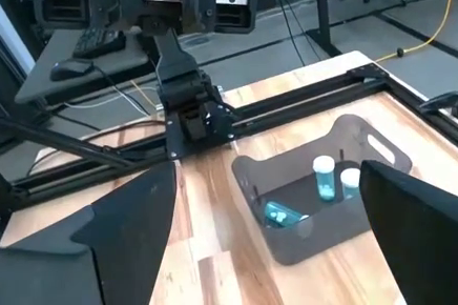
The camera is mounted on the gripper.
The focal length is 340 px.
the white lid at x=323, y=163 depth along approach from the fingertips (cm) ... 29
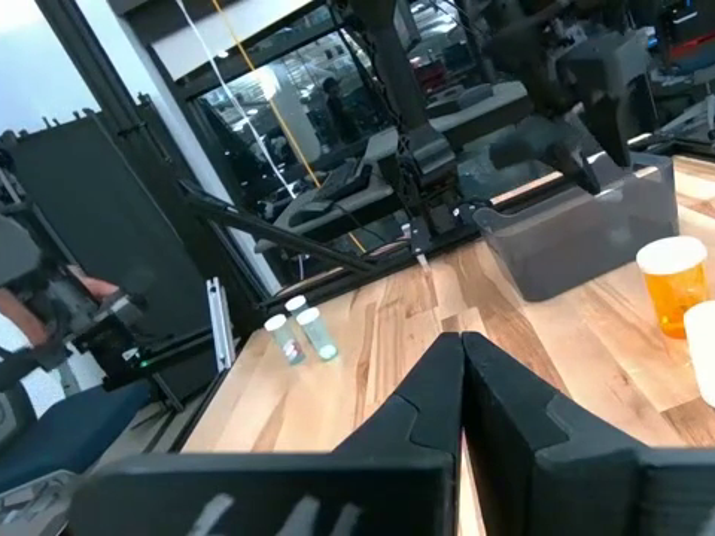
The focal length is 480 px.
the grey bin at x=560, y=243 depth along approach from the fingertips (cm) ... 35
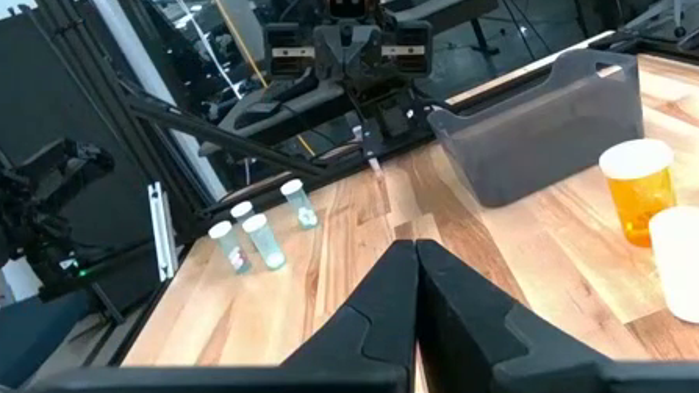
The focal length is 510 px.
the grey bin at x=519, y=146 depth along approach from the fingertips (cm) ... 35
